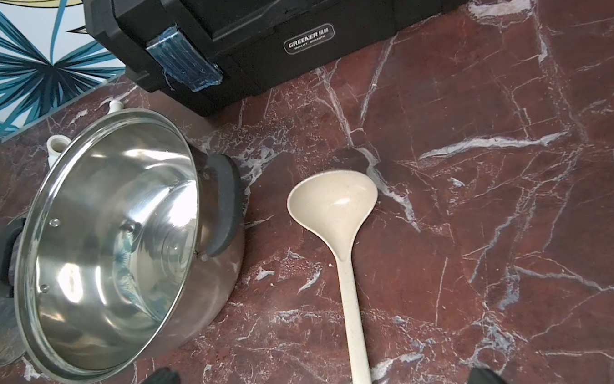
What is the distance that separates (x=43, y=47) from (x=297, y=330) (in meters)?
0.633

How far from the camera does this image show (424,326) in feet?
0.925

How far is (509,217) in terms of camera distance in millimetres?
279

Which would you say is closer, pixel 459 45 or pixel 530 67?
pixel 530 67

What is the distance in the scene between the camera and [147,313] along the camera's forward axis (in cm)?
40.8

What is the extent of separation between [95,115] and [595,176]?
2.409 feet

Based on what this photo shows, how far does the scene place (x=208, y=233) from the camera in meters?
0.274

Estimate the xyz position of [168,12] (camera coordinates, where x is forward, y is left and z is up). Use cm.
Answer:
(30.8, 13.2, 15.9)

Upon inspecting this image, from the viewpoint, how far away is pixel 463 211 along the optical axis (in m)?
0.296

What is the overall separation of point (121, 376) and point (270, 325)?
23.0 cm

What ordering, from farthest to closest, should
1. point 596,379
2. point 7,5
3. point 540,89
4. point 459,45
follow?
point 7,5
point 459,45
point 540,89
point 596,379

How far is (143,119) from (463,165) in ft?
1.125

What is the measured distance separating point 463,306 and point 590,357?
0.095 meters

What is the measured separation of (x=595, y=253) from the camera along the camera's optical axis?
246 mm

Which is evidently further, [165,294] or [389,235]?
[165,294]

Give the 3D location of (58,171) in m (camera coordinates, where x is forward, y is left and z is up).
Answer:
(0.383, 0.297, 0.022)

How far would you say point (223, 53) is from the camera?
350mm

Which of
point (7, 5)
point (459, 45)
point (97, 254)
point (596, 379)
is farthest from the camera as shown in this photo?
point (7, 5)

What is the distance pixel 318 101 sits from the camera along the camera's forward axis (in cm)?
40.1

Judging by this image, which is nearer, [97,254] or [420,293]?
[420,293]

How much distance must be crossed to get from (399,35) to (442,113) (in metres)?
0.113

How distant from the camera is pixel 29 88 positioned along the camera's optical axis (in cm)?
64.3

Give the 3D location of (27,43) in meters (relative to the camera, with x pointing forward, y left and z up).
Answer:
(0.558, 0.479, 0.236)
